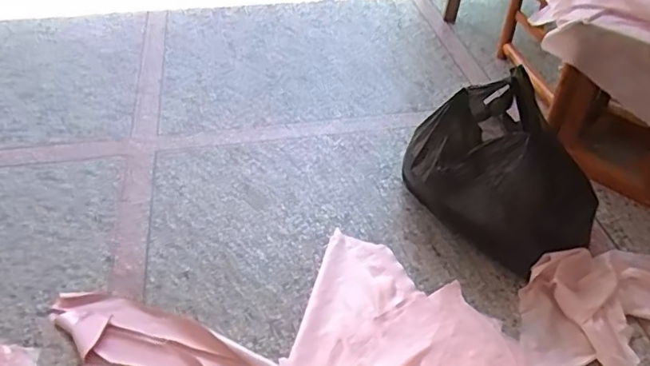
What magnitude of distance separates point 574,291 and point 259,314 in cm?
59.1

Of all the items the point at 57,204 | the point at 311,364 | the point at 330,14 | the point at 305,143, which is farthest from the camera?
the point at 330,14

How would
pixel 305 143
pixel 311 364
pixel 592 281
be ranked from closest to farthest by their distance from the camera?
pixel 311 364 → pixel 592 281 → pixel 305 143

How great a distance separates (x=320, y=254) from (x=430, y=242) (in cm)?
23.8

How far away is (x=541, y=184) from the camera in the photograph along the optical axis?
1073 millimetres

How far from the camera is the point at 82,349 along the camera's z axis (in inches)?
39.22

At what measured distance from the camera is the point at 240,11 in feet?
6.215

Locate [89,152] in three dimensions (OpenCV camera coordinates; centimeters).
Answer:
(-58.4, -7.6, 139.1)

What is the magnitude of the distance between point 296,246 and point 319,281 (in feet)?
0.387

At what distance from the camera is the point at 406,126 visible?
1484mm

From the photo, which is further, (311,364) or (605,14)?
(605,14)

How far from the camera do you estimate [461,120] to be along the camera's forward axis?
112.0 cm

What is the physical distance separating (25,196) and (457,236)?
0.969m

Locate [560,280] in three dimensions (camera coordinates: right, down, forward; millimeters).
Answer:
(440, 183, 1053)

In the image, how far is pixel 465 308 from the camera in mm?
1078

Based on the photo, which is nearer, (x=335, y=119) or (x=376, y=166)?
(x=376, y=166)

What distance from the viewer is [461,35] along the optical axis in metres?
1.868

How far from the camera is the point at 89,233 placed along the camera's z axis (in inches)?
47.64

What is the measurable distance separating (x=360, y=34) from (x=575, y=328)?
46.72 inches

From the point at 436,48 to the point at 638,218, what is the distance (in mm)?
828

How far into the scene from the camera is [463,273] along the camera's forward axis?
1.143 meters

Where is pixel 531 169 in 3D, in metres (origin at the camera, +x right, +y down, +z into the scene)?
(0.388, -0.026, 1.057)

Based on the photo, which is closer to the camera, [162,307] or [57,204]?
[162,307]
